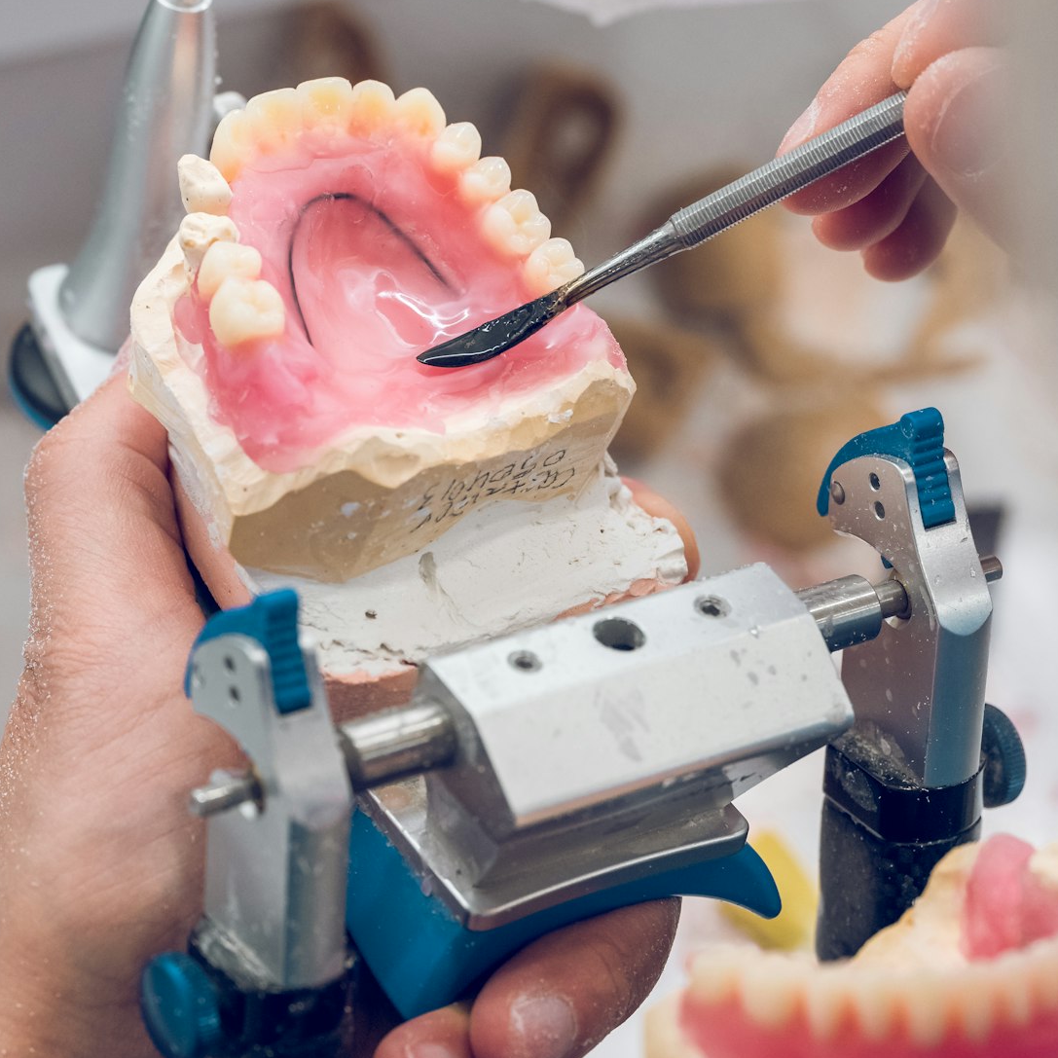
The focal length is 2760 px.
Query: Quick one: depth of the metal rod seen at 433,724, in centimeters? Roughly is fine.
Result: Approx. 39 cm
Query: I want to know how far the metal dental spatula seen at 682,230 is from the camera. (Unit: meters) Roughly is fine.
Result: Approx. 0.46 m
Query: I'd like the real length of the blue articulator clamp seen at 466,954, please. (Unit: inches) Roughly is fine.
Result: Approx. 3 in
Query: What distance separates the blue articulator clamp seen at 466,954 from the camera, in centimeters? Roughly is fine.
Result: Approx. 43 cm
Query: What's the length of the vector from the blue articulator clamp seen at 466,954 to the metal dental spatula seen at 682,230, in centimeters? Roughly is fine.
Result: Approx. 13 cm
